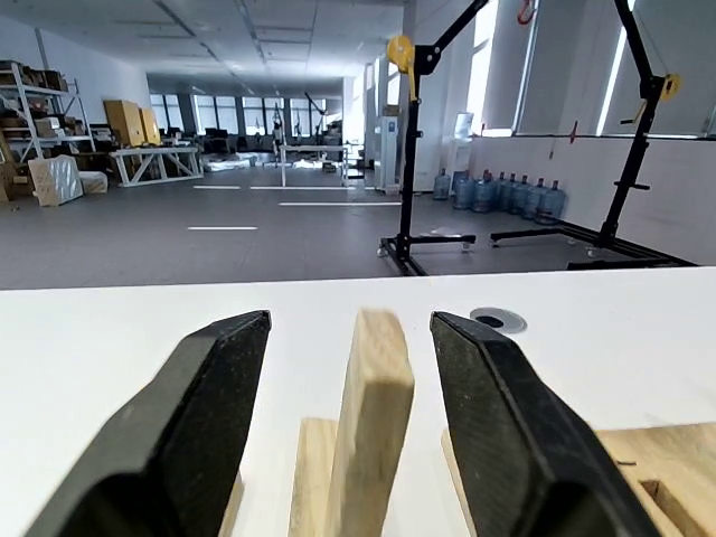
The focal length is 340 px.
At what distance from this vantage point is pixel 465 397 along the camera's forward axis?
7.6cm

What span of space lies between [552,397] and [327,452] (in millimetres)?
145

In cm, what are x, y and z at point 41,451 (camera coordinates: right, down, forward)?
(-21.0, 10.5, 22.2)

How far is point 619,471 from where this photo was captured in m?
0.049

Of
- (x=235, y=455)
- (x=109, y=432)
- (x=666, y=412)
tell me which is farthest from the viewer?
(x=666, y=412)

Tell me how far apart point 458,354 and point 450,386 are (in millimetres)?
11

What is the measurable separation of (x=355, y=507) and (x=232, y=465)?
40 millimetres

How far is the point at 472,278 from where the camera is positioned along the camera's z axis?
0.492 metres

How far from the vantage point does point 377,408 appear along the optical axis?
83mm

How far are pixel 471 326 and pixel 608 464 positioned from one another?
0.133 ft

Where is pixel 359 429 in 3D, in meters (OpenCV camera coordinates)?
(0.000, 0.034, 0.086)

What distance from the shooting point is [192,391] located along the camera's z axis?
0.060 meters

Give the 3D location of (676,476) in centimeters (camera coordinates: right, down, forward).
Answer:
(16.1, 9.2, 17.0)

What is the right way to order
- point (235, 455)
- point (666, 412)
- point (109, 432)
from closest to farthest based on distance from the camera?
point (109, 432)
point (235, 455)
point (666, 412)

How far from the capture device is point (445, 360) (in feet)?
0.293

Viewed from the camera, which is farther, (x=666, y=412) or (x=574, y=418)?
(x=666, y=412)

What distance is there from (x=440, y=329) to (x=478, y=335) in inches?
0.62

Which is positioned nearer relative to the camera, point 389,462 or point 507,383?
point 507,383

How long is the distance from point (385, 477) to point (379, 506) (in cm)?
1.1

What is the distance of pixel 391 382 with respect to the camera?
0.265 ft

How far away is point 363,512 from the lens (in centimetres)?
9.5

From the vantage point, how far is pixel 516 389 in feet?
0.200
